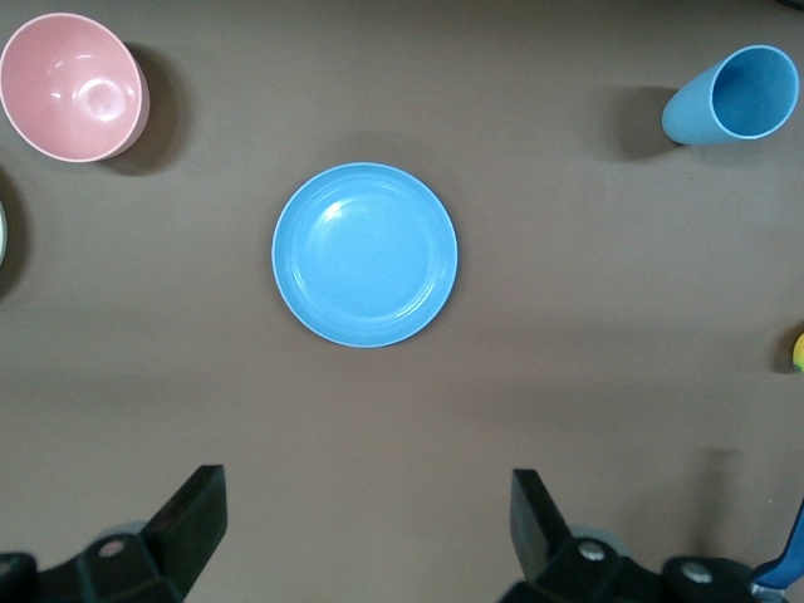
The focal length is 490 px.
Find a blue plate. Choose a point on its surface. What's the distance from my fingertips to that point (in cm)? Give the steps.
Where the fingertips would meet: pixel (373, 480), depth ~ 16.4 cm
Blue plate: pixel (364, 238), depth ~ 53.6 cm
Forward = object depth - fingertip depth = 53.6 - 16.4 = 37.2 cm
Right of the fingertips ~ -3.3 cm
Down from the fingertips ~ -13.2 cm
Total distance = sqrt(forward**2 + right**2 + down**2) = sqrt(37.2**2 + (-3.3)**2 + (-13.2)**2) = 39.6 cm
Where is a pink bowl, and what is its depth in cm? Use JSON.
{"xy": [73, 88], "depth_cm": 50.5}
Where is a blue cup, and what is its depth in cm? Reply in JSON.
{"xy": [744, 97], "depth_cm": 47.6}
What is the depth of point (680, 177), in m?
0.534
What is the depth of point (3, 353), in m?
0.562
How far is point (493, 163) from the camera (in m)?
0.532
